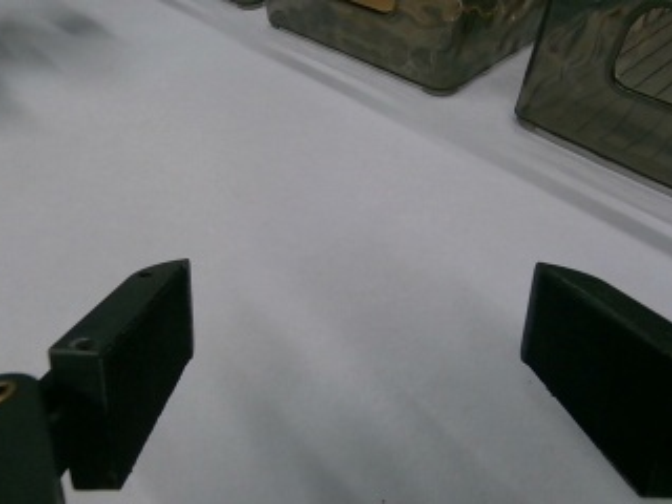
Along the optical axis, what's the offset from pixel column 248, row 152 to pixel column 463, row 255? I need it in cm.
-4.8
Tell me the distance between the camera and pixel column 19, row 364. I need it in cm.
14.3
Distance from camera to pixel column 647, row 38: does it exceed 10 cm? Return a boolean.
true
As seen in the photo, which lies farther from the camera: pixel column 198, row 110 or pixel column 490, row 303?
pixel column 198, row 110
